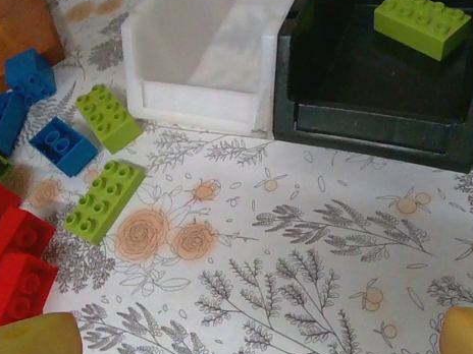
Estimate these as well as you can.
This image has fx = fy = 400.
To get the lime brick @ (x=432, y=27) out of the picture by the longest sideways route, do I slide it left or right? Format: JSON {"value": "left"}
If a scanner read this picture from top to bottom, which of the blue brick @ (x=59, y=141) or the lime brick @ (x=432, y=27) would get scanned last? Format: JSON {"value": "the blue brick"}
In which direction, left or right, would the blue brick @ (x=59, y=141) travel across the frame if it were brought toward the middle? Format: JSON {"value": "right"}
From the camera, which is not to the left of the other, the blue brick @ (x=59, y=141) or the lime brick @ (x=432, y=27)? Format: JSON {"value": "the lime brick"}
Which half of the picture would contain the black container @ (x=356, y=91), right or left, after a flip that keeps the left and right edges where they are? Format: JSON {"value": "right"}
